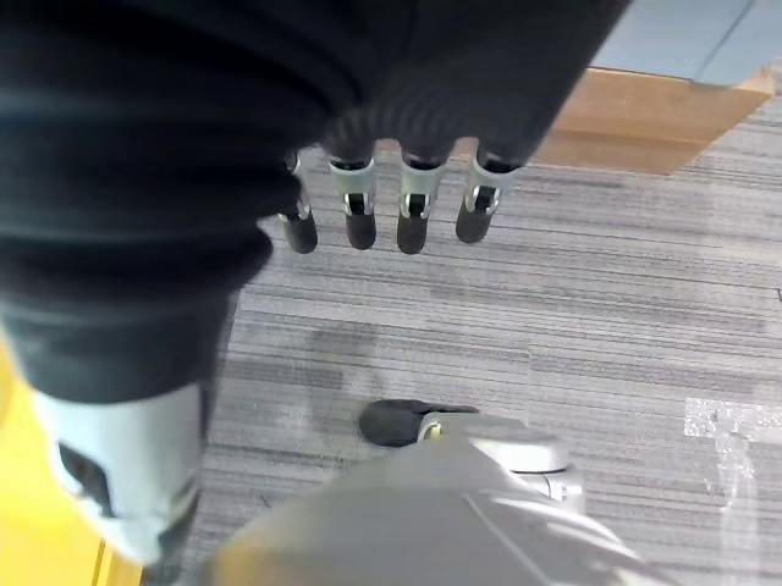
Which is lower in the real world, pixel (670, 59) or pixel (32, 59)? Pixel (670, 59).
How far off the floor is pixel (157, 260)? Roughly 56.4cm.
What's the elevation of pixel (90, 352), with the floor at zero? Roughly 56.1cm.
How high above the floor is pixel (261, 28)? Roughly 57.3cm.
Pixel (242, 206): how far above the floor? Roughly 55.9cm.
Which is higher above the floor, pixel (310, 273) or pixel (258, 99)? Pixel (258, 99).
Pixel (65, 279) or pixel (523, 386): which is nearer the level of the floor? Pixel (523, 386).
